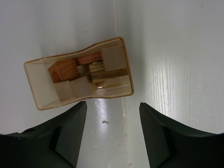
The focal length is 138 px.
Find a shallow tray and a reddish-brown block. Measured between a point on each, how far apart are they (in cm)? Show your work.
Shallow tray: pixel (32, 82), depth ≈ 21.5 cm
Reddish-brown block: pixel (63, 70), depth ≈ 20.5 cm
Offset across the image ≈ 5.6 cm
Depth offset = 21.5 − 20.5 = 1.0 cm
Total distance = √(offset across the image² + depth offset²) = √(5.6² + 1.0²) = 5.7 cm
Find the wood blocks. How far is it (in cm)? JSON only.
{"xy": [81, 86], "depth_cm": 21.6}
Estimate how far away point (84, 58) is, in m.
0.217
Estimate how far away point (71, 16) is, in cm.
24.8
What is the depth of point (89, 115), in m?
0.277
